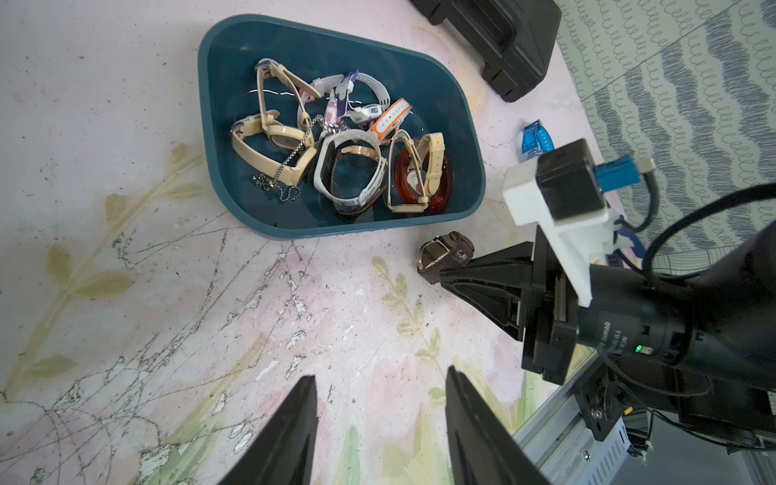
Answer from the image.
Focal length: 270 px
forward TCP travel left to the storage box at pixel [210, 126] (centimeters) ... 12.1
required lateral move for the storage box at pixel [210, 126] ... left
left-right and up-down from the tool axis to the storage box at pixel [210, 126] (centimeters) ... 10.9 to the left / 6.8 up
